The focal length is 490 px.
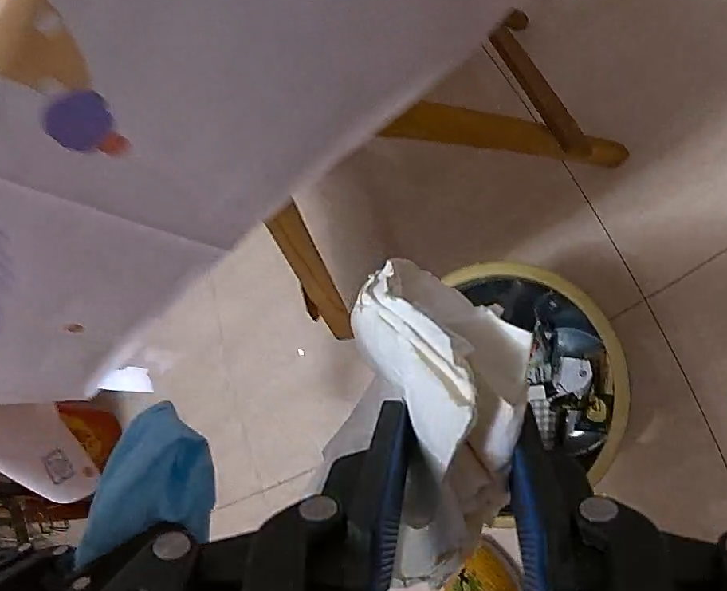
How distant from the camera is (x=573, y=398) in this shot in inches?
21.20

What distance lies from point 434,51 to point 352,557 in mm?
183

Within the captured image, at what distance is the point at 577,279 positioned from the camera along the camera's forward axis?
621mm

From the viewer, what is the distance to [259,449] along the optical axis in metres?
0.939

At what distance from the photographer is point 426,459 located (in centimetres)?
10.5

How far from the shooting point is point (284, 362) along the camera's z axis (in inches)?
36.42

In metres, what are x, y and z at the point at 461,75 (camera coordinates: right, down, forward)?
(0.163, -0.395, 0.799)

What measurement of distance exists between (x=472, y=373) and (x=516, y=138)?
17.99 inches

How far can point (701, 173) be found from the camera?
528 millimetres

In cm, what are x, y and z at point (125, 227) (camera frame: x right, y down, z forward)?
(-11.8, -3.2, 21.9)

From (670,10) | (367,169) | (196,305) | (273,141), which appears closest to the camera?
(273,141)

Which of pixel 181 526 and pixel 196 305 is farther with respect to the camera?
pixel 196 305

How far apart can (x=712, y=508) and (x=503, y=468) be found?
58.2 centimetres

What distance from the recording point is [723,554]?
0.171 feet

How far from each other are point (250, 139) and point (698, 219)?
1.926 feet

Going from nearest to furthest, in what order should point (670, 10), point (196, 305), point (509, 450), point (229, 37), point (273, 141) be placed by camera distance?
point (509, 450)
point (229, 37)
point (273, 141)
point (670, 10)
point (196, 305)

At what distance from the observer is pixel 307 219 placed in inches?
37.58

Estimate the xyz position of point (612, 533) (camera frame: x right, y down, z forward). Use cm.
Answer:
(3.7, 3.7, 6.2)

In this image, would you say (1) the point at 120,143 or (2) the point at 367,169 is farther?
(2) the point at 367,169

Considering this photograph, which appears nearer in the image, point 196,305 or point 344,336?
point 344,336

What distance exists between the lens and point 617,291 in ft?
1.917

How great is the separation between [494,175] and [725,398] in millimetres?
473

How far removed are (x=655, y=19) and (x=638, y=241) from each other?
389 millimetres
